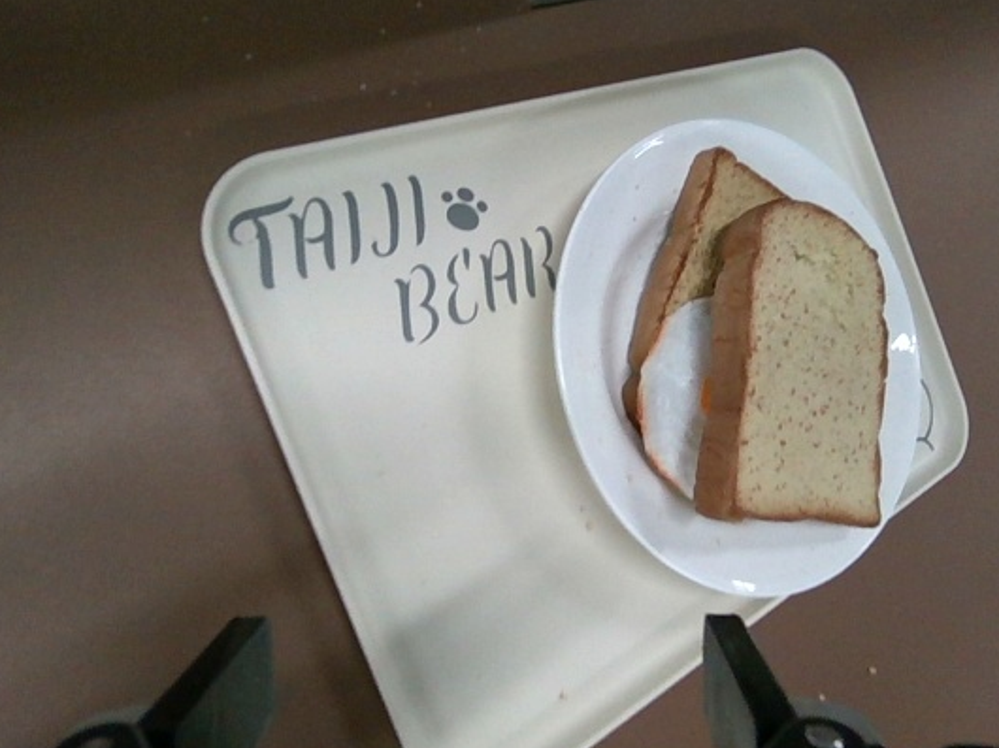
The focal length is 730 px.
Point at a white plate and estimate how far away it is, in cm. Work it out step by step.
Location: (753, 558)
Edges: (736, 121), (736, 592)
Apparent span = 592 - 121 = 471 px
Physical span ~ 21.8 cm
Distance = focal length * physical span / apparent span = 730 * 21.8 / 471 = 33.8 cm
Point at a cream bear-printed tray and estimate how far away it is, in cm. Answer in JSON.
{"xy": [385, 260], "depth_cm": 29.6}
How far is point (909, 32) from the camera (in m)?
0.49
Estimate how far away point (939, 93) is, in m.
0.50
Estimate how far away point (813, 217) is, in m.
0.33
